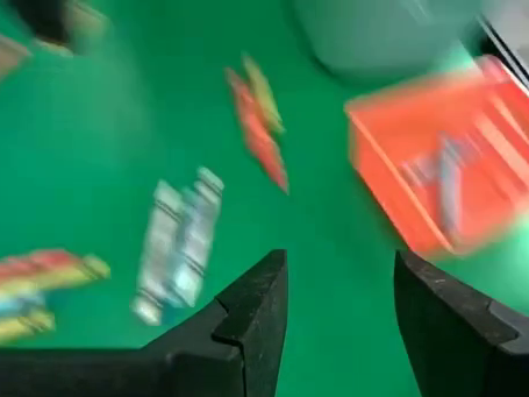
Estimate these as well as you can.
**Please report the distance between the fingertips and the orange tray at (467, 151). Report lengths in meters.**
0.26 m

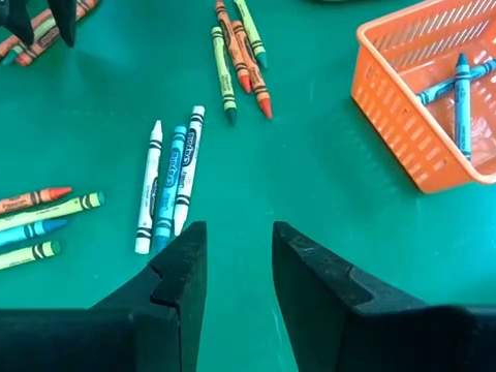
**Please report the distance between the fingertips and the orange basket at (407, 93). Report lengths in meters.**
0.14 m

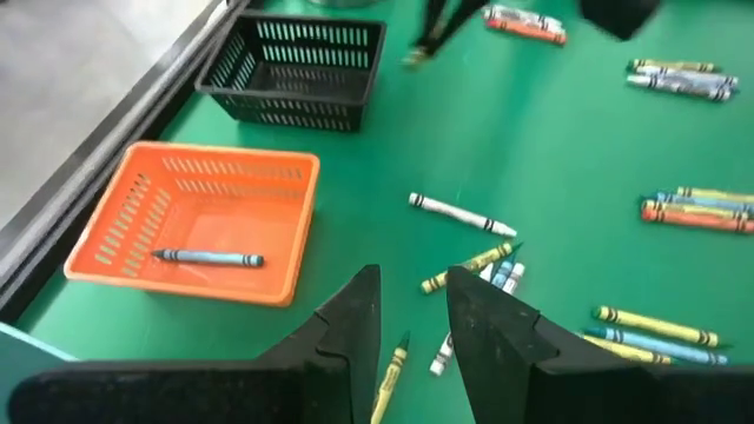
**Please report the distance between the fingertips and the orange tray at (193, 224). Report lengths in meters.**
0.28 m

